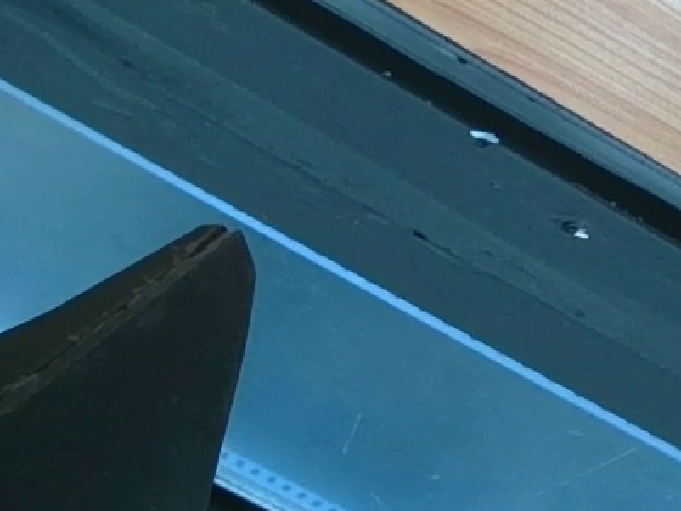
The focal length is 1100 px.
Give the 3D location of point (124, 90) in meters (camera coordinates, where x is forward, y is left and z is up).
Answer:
(0.362, 0.067, 0.053)

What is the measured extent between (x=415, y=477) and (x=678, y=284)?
30.7 cm

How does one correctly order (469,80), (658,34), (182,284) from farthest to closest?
(469,80), (658,34), (182,284)

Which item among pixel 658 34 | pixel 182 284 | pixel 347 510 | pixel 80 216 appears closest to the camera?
pixel 182 284

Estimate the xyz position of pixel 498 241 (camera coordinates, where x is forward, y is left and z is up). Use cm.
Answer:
(33.9, -4.9, 0.4)

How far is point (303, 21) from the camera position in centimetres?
29.2

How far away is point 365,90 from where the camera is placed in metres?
0.303

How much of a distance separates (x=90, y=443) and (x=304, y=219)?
0.910 ft

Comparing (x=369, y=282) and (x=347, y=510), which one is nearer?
(x=369, y=282)

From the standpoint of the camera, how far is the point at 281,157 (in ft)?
1.153

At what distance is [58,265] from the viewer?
0.545 metres

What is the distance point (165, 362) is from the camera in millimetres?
123

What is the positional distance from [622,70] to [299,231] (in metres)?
0.168

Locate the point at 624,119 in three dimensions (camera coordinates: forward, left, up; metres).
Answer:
(0.262, -0.070, 0.033)

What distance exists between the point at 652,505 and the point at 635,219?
0.718ft

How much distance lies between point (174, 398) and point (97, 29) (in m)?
0.237

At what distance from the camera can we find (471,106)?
0.292 m

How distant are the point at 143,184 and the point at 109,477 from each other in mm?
318

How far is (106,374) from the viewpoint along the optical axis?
108 millimetres

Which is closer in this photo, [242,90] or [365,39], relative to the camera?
[365,39]

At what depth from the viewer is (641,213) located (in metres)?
0.298

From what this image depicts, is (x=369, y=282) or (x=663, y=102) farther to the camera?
(x=369, y=282)

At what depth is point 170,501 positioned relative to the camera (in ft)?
0.414
